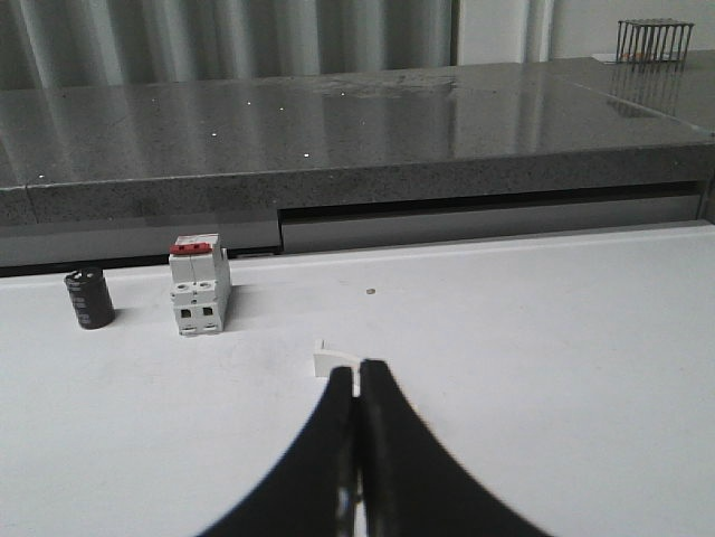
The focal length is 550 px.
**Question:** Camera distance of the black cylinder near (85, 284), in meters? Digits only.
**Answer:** 0.462

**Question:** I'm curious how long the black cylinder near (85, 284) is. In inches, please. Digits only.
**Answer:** 2.0

